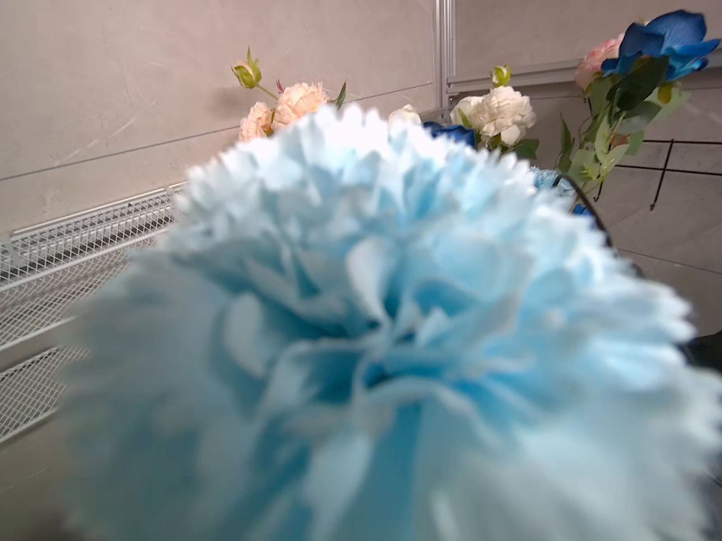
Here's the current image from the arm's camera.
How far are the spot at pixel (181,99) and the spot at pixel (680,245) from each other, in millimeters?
773 mm.
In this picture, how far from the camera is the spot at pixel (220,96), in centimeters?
41.1 cm.
